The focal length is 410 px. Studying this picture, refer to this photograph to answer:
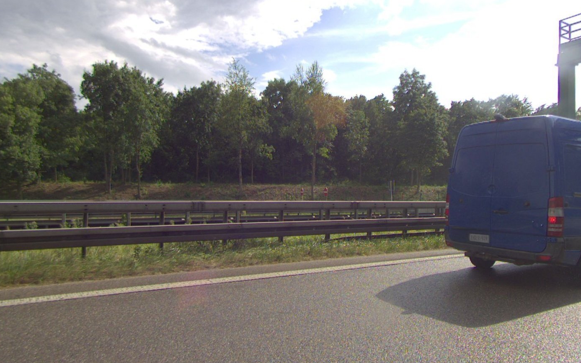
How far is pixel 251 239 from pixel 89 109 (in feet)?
153

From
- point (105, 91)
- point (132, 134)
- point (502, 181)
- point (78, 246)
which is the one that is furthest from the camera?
point (132, 134)

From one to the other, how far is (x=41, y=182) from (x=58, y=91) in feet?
37.0

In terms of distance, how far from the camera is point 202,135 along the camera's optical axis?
6697 centimetres

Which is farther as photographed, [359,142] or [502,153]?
[359,142]

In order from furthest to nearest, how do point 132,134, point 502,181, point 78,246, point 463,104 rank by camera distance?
point 463,104 → point 132,134 → point 78,246 → point 502,181

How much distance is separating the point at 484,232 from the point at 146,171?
232 ft

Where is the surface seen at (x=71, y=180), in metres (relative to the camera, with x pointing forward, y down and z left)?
(54.53, -0.16, 29.32)

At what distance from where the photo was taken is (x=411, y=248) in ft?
33.0

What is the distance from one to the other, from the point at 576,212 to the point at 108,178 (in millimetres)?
52759

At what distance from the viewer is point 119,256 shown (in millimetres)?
6966

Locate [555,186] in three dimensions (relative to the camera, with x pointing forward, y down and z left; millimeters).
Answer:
(6170, 71, -3893)

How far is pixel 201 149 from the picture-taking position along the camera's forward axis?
6697 centimetres

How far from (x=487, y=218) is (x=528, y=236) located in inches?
24.2

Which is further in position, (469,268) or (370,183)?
(370,183)

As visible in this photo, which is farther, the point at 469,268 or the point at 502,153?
the point at 469,268

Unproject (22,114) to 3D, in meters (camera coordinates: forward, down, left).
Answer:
(40.75, -6.46, 26.89)

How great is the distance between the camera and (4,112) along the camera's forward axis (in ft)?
127

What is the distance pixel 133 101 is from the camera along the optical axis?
4825 cm

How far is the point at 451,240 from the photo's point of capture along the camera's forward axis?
6941mm

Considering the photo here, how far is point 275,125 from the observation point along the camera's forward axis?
65.2 meters

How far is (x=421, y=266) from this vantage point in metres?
7.61

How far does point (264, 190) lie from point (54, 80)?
29.8m
